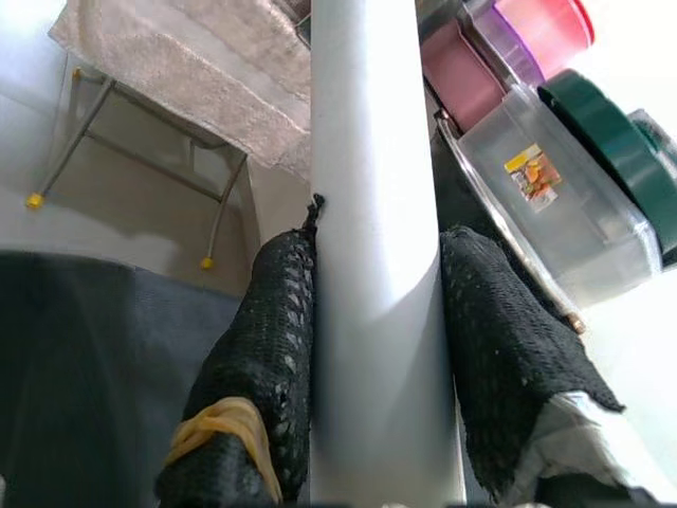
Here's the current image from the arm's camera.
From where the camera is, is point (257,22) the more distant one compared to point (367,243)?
yep
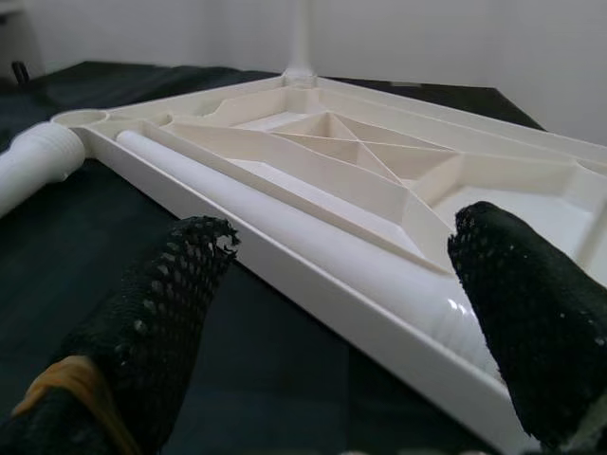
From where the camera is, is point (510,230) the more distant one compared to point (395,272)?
nope
